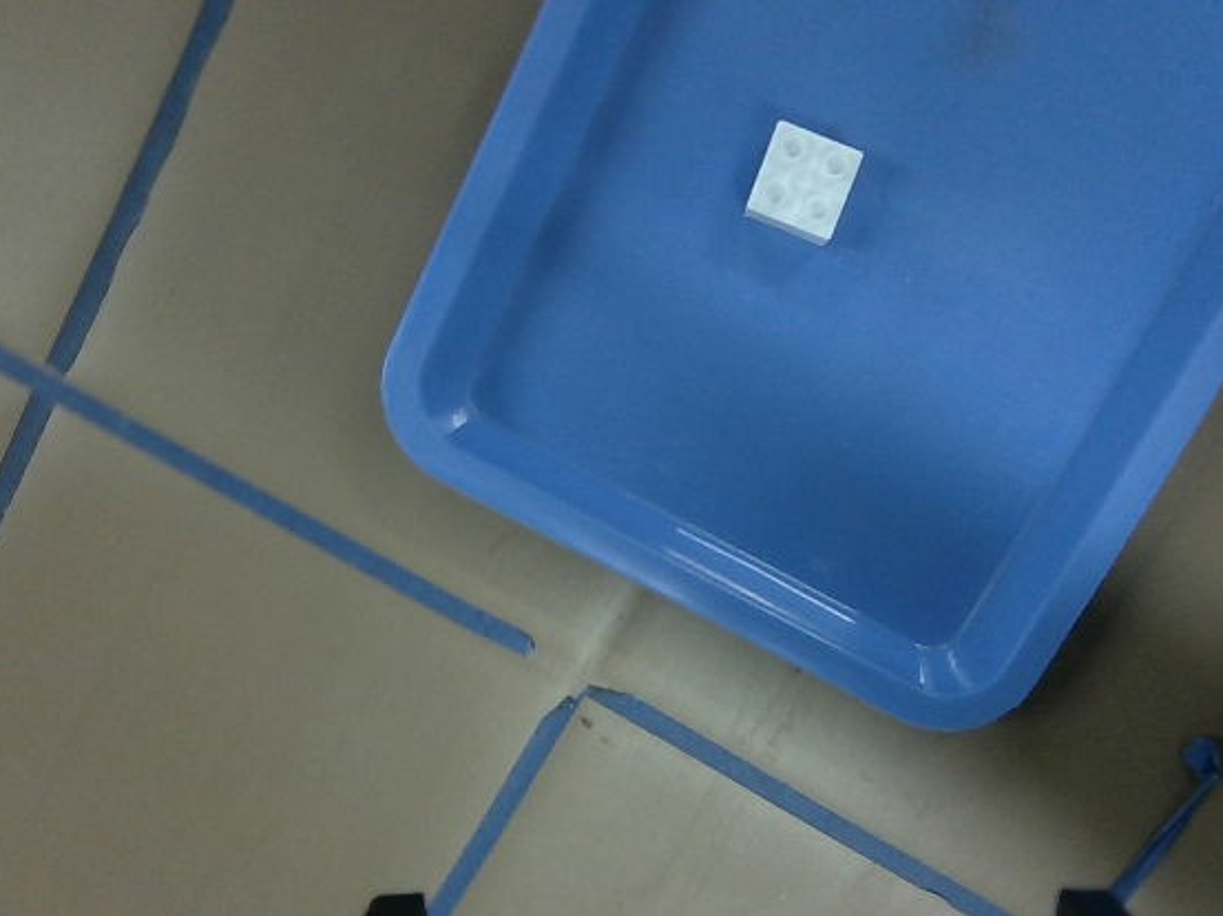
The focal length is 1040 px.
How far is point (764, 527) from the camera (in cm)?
37.6
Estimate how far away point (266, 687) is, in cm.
41.1
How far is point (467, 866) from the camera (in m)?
0.427
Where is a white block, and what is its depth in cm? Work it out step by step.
Position in the image: (801, 189)
Edge pixels: (785, 229), (821, 136)
Size in pixels = sqrt((821 - 785)^2 + (229 - 136)^2) = 100 px
Real size: about 3.1 cm
Depth = focal length * real size / size in pixels = 1040 * 3.1 / 100 = 32.2 cm
